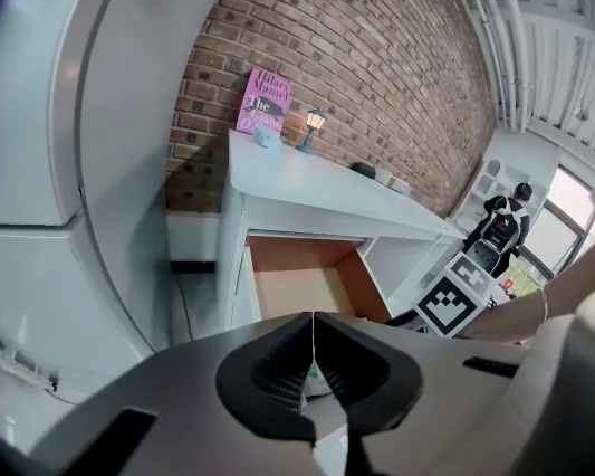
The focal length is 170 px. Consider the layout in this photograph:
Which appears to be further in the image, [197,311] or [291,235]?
[197,311]

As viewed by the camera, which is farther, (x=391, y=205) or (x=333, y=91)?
(x=333, y=91)

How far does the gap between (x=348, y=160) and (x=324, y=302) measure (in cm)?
77.5

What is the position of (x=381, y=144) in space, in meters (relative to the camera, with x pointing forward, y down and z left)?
(0.861, -0.564, -0.498)

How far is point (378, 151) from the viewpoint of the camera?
88.6 cm

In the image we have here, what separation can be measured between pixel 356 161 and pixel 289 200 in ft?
2.912

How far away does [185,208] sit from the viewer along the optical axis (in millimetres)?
676

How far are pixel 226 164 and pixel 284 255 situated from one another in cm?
51.7

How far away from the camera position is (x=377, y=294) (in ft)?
1.178

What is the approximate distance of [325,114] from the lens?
2.132 ft

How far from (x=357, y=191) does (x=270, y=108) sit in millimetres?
472

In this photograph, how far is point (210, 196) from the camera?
69.3 centimetres

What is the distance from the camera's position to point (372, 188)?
494 millimetres

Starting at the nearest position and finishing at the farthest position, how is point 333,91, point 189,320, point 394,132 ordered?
1. point 333,91
2. point 189,320
3. point 394,132

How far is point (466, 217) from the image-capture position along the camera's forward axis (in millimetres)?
1817

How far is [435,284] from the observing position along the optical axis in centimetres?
15.6

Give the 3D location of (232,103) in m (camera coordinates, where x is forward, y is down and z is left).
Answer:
(0.501, -0.488, 0.246)
